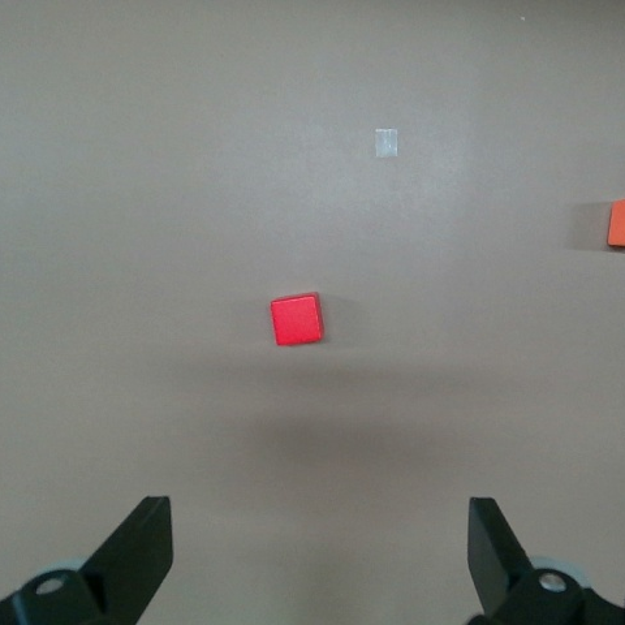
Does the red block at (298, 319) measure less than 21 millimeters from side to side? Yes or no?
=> no
